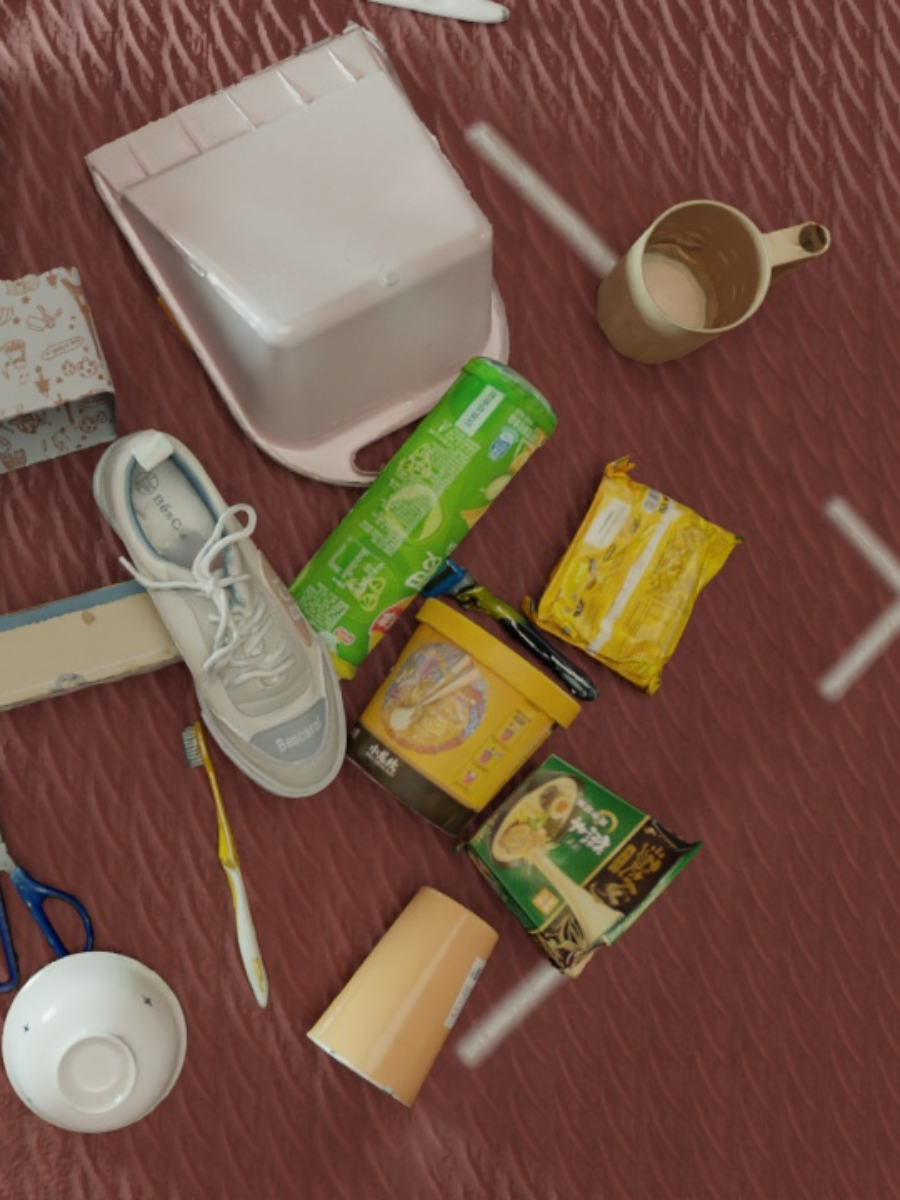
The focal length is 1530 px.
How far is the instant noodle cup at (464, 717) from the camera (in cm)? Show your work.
Opposite edges: (420, 607), (576, 718)
True size across the view ≈ 12.2 cm
Apparent size = √((576 − 420)² + (718 − 607)²) = 191 px
Depth = focal length × true size ÷ apparent size = 1530 × 12.2 ÷ 191 = 97.7 cm
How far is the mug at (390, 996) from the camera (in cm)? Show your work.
Opposite edges: (466, 908), (356, 1074)
True size across the view ≈ 12.7 cm
Apparent size = √((466 − 356)² + (1074 − 908)²) = 199 px
Depth = focal length × true size ÷ apparent size = 1530 × 12.7 ÷ 199 = 97.6 cm
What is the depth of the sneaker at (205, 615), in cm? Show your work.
Opposite edges: (135, 432), (320, 791)
True size across the view ≈ 23.6 cm
Apparent size = √((320 − 135)² + (791 − 432)²) = 404 px
Depth = focal length × true size ÷ apparent size = 1530 × 23.6 ÷ 404 = 89.4 cm
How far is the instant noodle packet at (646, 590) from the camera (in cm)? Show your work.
Opposite edges: (674, 499), (587, 655)
True size across the view ≈ 11.8 cm
Apparent size = √((674 − 587)² + (655 − 499)²) = 179 px
Depth = focal length × true size ÷ apparent size = 1530 × 11.8 ÷ 179 = 100.9 cm
